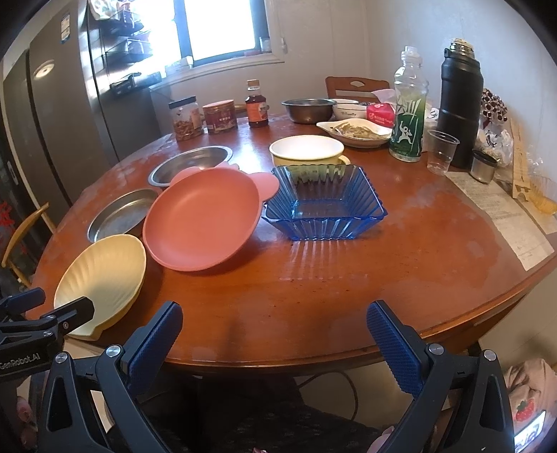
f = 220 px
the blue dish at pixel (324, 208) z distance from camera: 26.9 cm
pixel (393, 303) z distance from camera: 16.2 cm
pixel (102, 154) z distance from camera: 76.7 cm
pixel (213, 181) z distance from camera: 26.4 cm
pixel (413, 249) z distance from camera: 20.4 cm
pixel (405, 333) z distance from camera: 7.2 cm
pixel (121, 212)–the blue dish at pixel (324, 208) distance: 34.2 cm
